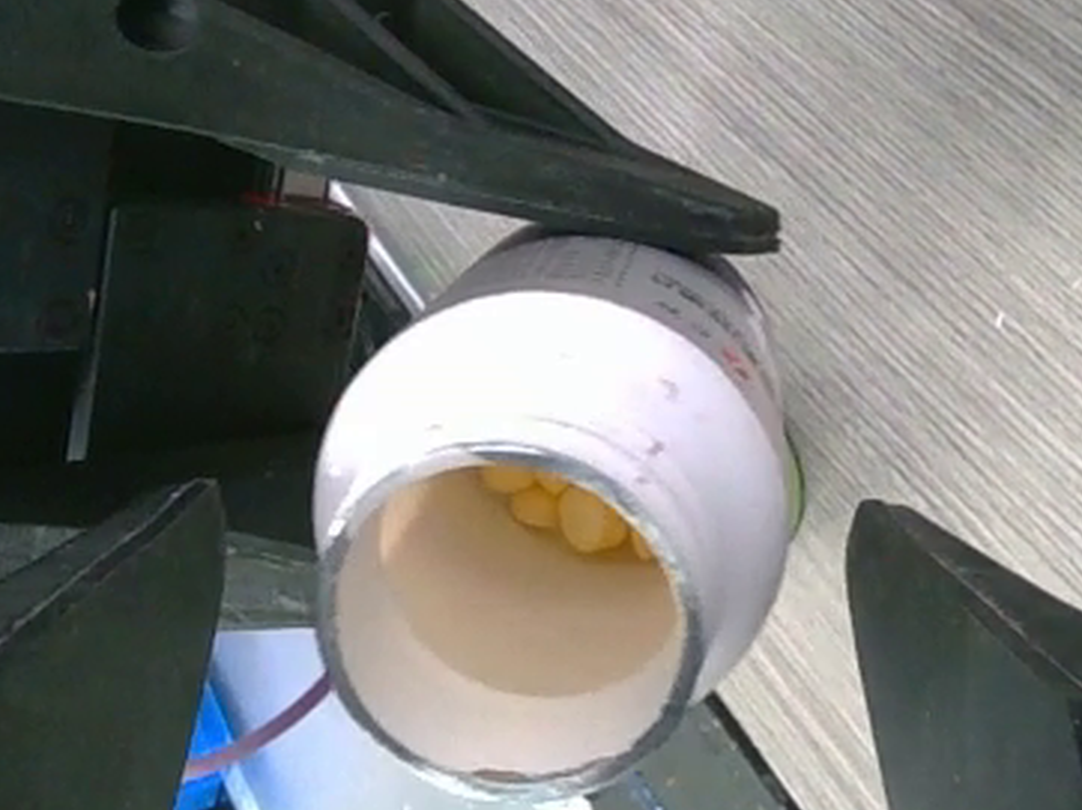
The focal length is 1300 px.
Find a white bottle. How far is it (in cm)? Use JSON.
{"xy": [530, 647], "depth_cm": 12.9}
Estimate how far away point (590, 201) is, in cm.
16.0
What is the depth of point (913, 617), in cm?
12.2
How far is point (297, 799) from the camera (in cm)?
78.6
